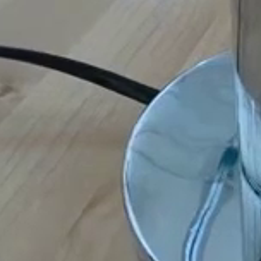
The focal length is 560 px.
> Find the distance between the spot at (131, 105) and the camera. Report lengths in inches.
Approx. 6.9 in.
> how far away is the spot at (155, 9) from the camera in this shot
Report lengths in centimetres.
Approx. 21.9 cm.
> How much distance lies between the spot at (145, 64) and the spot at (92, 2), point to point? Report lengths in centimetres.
Approx. 4.8 cm.
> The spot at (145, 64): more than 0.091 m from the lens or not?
Yes.
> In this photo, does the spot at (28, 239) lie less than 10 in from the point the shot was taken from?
Yes.
